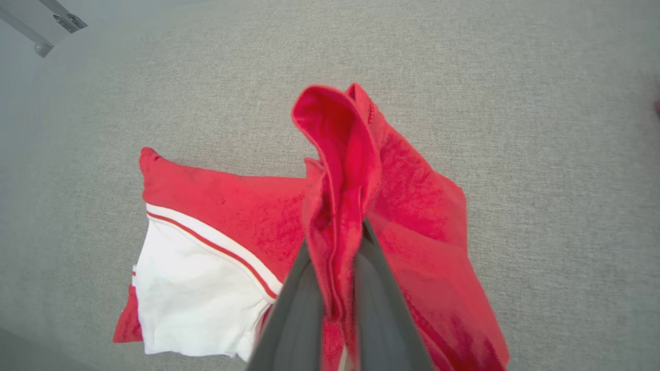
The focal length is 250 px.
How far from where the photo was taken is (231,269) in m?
0.20

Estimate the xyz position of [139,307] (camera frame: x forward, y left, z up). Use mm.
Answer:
(211, 161, -106)

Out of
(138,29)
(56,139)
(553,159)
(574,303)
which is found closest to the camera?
(574,303)

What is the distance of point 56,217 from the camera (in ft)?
0.92

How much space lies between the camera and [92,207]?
0.27m

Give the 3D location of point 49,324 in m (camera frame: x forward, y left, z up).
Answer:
(0.262, 0.310, -0.157)

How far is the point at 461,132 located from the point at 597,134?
104mm

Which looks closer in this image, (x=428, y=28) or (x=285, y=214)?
(x=285, y=214)

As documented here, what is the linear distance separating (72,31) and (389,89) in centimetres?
114.4

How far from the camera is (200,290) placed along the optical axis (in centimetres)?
19.9

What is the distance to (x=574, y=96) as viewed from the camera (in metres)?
0.21

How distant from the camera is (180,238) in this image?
0.21 m

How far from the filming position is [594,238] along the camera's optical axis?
174 millimetres

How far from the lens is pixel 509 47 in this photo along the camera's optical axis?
0.766 ft

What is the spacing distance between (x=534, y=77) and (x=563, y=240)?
5.57 inches

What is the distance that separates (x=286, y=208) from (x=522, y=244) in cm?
17.5

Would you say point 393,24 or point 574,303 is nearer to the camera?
point 574,303

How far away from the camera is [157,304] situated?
0.681 feet

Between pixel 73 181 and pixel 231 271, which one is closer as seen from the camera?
pixel 231 271

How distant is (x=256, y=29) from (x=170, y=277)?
0.29 m

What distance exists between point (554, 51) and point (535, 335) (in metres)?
0.24

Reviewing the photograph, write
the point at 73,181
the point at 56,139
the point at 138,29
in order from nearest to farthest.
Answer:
1. the point at 73,181
2. the point at 56,139
3. the point at 138,29

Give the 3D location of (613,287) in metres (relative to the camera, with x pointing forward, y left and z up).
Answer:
(0.164, -0.195, -0.071)
